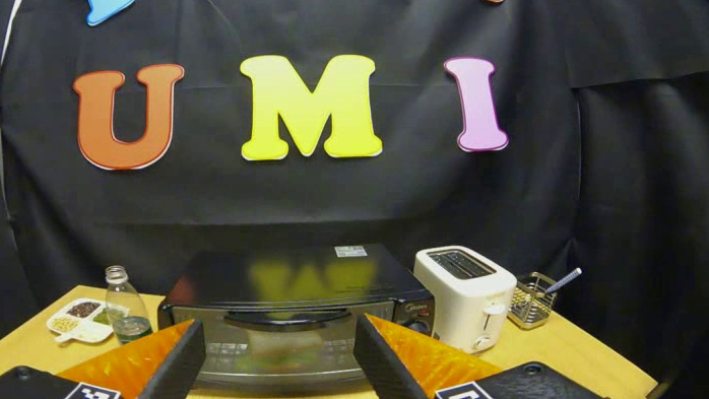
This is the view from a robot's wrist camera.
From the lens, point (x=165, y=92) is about 620 mm away.
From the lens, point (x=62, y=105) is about 533 mm away.
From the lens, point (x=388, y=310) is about 336 mm away.
